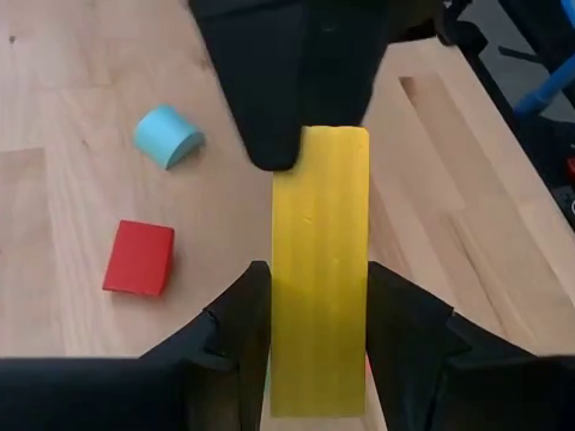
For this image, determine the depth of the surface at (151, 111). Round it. 0.24 m.
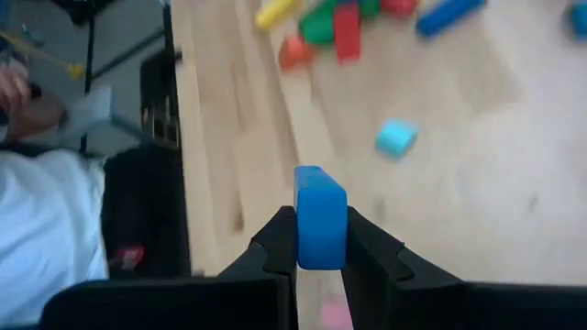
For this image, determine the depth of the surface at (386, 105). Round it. 0.34 m.
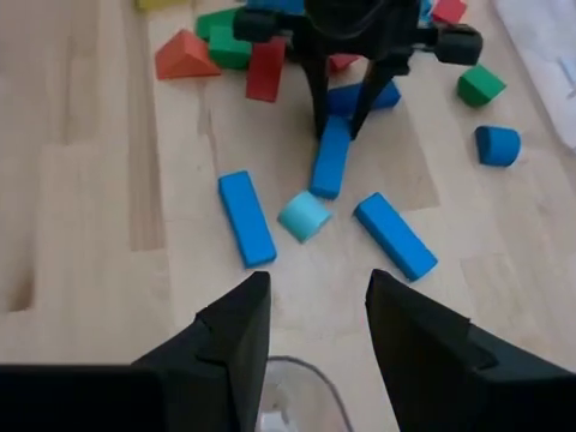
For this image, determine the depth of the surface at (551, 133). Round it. 0.39 m.
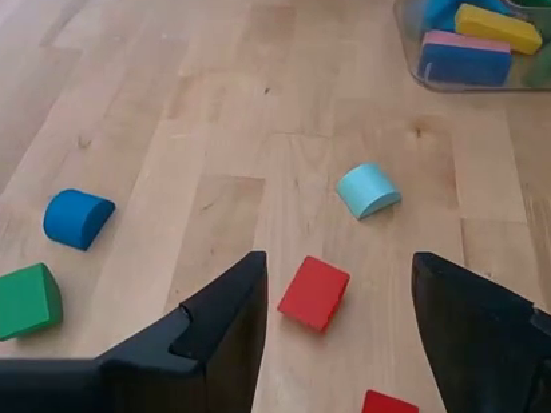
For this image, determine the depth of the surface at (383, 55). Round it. 0.39 m.
